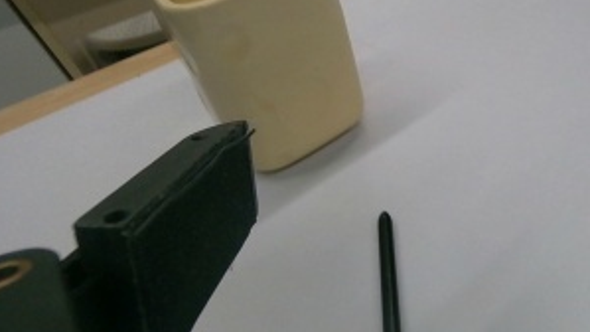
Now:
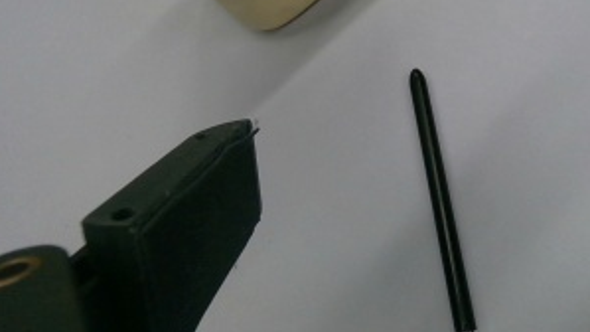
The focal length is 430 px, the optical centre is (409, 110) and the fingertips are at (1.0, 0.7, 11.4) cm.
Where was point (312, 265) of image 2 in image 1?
out of view
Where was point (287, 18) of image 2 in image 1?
[284, 164]
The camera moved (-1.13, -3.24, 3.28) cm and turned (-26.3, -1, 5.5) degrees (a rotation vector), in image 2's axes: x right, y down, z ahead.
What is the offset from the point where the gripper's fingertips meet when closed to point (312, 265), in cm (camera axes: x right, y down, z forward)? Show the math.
Same point in image 1: out of view, so can't triangulate
Depth ≈ 16.5 cm
Right of the camera = (x - centre x) * depth / focal length = (312 - 409) * 16.5 / 430 = -3.7 cm
Down from the camera = (y - centre y) * depth / focal length = (265 - 110) * 16.5 / 430 = 5.9 cm
From the fingertips = (right, down, depth) - fingertips = (-3.7, 5.9, 16.5) - (1.0, 0.7, 11.4) = (-4.7, 5.2, 5.1) cm
Would the fingertips close on that exact spot? no
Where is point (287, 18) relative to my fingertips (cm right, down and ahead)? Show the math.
Same point in image 1: (284, 164)
Lens distortion: small
With the camera's turn undone = (284, 164) rotated by (26.3, 1, -5.5) degrees = (283, -26)
Parallax in y = -26 - 18 = -44 px
Pixels from centre = -26 - 110 = -136 px
Depth = (focal length * move down - pixels from centre * move ahead) / parallax = (430 * (-3.24) - (-136) * 3.28) / (-44) = (-1393.2 - (-446.08)) / (-44) = -947.12 / (-44) = 21.5 cm
Right of the camera = (x - centre x) * depth / focal length = (287 - 409) * 21.5 / 430 = -6.1 cm
Down from the camera = (y - centre y) * depth / focal length = (18 - 110) * 21.5 / 430 = -4.6 cm
From the fingertips = (right, down, depth) - fingertips = (-6.1, -4.6, 21.5) - (1.0, 0.7, 11.4) = (-7.1, -5.3, 10.1) cm
Would the fingertips close on that exact spot? no
